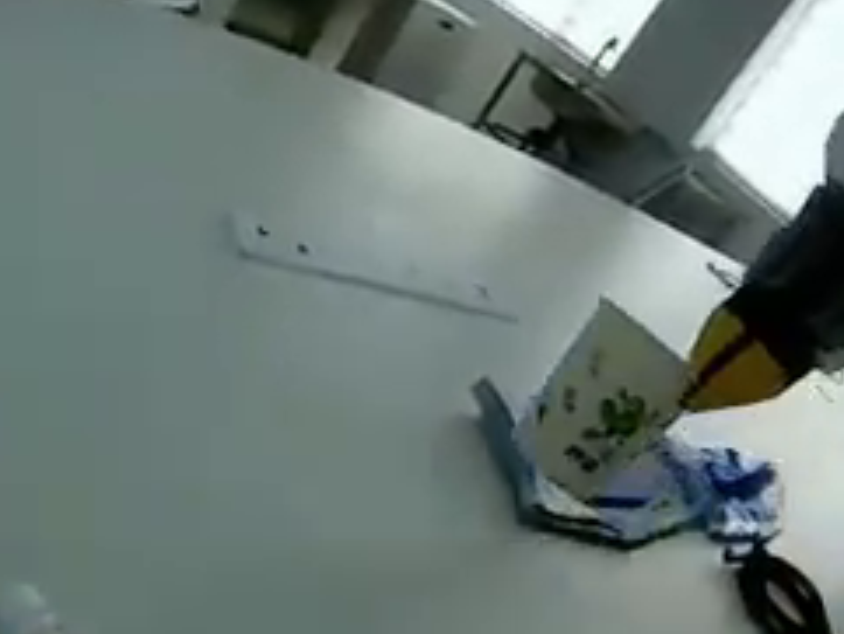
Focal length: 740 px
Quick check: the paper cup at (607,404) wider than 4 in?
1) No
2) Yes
1
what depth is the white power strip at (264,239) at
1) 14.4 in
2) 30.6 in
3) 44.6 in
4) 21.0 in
4
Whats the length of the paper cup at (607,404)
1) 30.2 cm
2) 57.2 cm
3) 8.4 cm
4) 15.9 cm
3
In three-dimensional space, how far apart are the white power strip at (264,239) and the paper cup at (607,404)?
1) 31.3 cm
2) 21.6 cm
1
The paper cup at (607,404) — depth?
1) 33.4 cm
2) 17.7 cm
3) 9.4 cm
1
